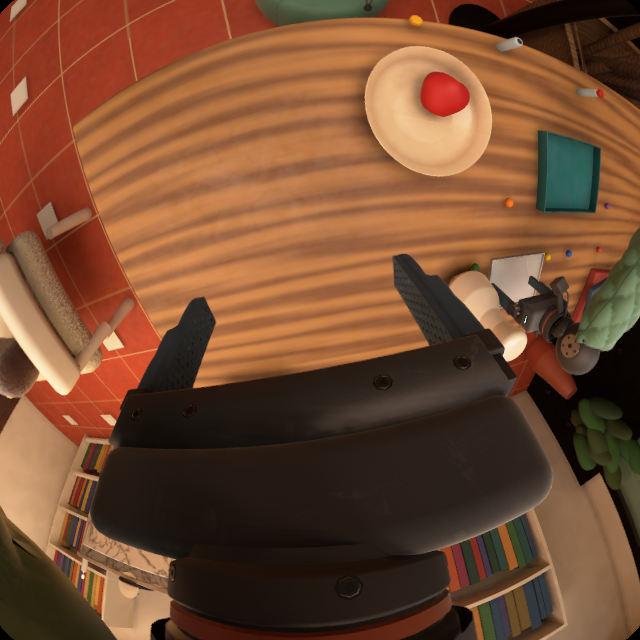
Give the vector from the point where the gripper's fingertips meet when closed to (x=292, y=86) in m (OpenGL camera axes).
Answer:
(-0.030, 0.339, -0.146)

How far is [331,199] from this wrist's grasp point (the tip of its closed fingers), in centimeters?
32.2

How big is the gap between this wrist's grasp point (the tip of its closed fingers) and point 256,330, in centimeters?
43.1

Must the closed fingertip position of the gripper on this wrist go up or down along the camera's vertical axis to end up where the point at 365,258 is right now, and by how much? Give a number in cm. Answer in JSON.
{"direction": "up", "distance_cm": 9.7}

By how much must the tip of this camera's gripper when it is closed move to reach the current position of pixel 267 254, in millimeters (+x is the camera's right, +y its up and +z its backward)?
(-82, 100, -313)

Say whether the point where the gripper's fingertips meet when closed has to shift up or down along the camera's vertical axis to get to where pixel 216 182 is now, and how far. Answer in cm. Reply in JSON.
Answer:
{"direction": "up", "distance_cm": 21.0}

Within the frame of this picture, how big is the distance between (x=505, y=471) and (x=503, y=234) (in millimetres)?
595

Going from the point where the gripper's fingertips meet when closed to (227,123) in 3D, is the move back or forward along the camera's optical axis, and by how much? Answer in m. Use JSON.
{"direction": "forward", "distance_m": 0.171}

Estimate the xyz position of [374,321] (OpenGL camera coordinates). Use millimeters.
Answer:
(118, -3, -570)

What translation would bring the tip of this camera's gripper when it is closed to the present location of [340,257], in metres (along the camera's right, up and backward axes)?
(0.050, 0.097, -0.327)

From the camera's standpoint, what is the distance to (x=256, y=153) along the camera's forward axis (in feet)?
1.176

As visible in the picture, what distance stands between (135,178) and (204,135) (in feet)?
0.495

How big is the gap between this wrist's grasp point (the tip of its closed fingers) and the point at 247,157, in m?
0.336

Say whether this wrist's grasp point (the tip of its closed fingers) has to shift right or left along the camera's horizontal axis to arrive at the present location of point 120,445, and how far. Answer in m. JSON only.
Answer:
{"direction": "left", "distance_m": 0.046}

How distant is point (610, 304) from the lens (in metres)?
0.221

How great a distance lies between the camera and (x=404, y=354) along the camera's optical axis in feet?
0.214

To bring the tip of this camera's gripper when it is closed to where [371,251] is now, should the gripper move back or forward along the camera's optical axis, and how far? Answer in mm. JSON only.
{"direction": "forward", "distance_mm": 323}

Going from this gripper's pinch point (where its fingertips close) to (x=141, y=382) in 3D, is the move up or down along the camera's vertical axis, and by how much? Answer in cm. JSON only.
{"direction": "down", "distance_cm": 4.4}

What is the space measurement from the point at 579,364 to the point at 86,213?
1.814 m

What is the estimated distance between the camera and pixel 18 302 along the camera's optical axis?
0.489m
